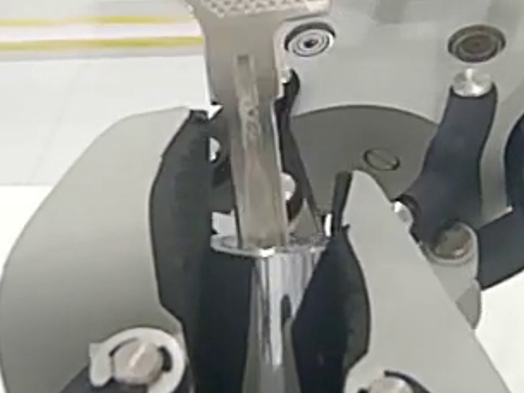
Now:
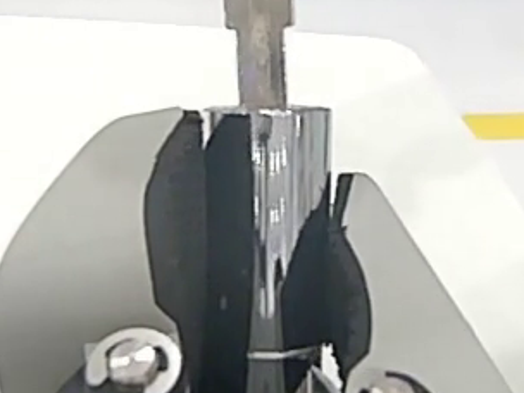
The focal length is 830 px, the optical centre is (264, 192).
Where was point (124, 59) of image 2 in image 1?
hidden
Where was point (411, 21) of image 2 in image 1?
out of view
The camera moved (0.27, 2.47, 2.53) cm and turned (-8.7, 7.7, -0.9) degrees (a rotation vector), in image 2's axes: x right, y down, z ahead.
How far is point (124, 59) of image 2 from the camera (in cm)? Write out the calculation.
Match in image 1: hidden, so can't triangulate
Depth by eye ≈ 55.2 cm
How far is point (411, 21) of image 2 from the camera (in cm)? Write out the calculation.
Match in image 1: out of view, so can't triangulate
Depth by eye ≈ 213.1 cm
